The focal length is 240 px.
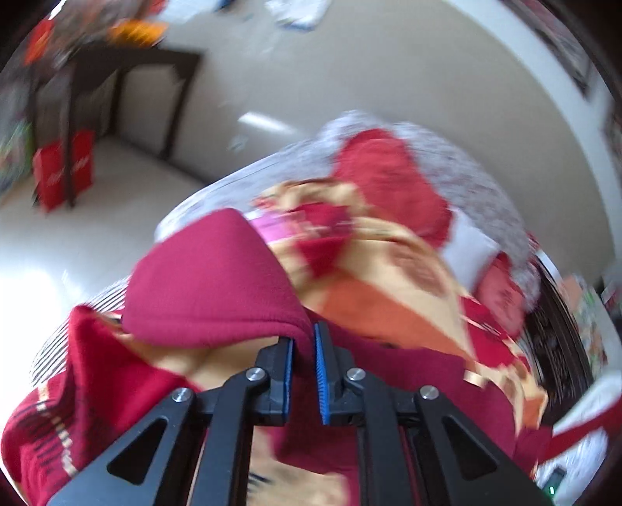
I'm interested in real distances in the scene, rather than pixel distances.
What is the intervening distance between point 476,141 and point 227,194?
3.840ft

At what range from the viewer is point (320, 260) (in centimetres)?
27.3

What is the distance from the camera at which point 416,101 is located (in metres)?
0.82

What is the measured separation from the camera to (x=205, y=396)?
2.61 inches

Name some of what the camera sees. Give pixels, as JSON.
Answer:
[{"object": "dark side table", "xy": [133, 57]}, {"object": "red bag", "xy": [82, 162]}]

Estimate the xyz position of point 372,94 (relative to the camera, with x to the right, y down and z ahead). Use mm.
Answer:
(337, -800, 865)

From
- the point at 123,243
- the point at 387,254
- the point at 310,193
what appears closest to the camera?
the point at 387,254

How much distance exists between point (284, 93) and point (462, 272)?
44.84 inches

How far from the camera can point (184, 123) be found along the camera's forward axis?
1.20 m

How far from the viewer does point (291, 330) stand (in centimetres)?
10.7

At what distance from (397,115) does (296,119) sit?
50.4 centimetres

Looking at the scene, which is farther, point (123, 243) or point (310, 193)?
point (123, 243)

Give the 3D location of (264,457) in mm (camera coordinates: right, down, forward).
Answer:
(-29, 156, 146)

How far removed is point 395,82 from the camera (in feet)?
2.61

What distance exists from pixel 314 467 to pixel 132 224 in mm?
1172

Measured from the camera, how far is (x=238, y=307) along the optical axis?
0.357 feet

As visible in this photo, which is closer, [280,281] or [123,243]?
[280,281]

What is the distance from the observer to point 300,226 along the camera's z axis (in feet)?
0.99
